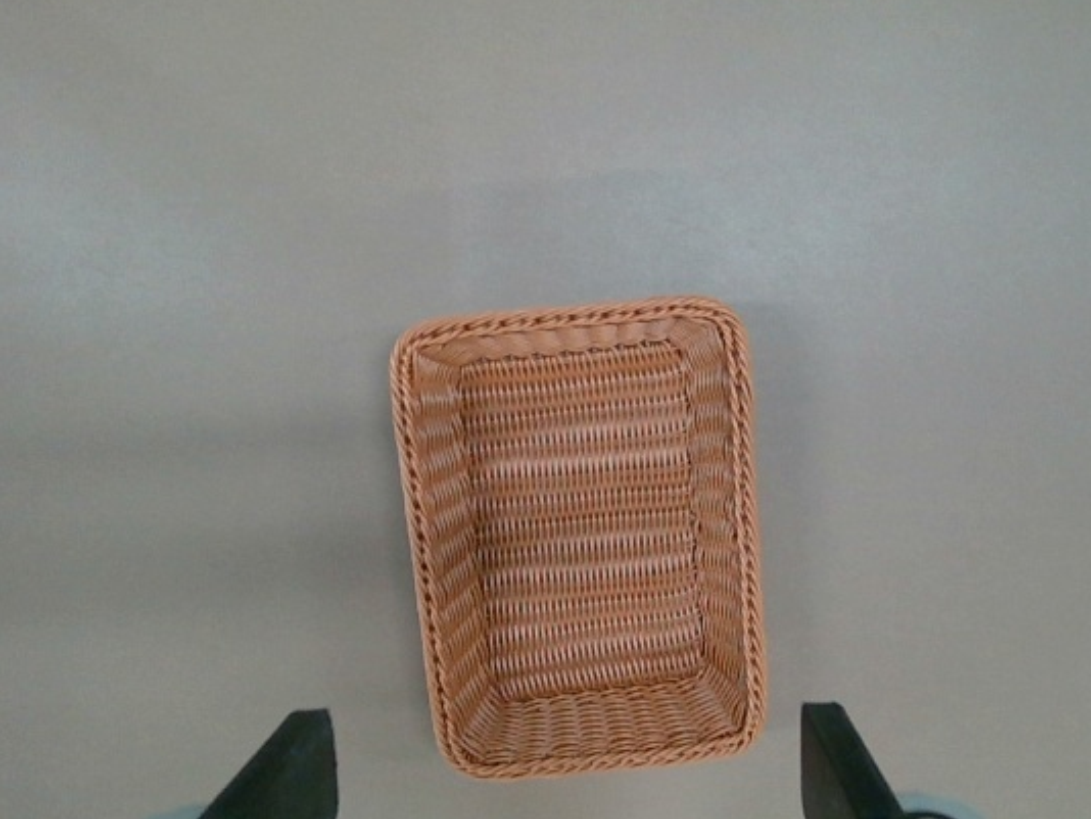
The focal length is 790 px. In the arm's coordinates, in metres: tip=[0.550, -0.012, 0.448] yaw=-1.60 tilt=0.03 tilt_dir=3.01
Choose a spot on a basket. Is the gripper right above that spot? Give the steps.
Basket: at (573, 440)
Where the gripper would land: (603, 428)
Gap right in the image ≈ -0.023 m
Gap up in the image ≈ -0.009 m
Image right, in the arm's axes = (cos(yaw), sin(yaw)) = (cos(-1.60), sin(-1.60)) = (-0.029, -1.000)
Image up, in the arm's axes = (-sin(yaw), cos(yaw)) = (1.000, -0.029)
Move = gap right × image right + gap up × image up = -0.023 × (-0.029, -1.000) + (-0.009) × (1.000, -0.029) = (-0.008, 0.023) m
Target = tip + move = (0.550, -0.012) + (-0.008, 0.023) = (0.542, 0.011) m
Distance to move = √((-0.008)² + 0.023²) = 0.024 m
Lined up (within 0.02 m)? 0.024 ≥ 0.02, so no
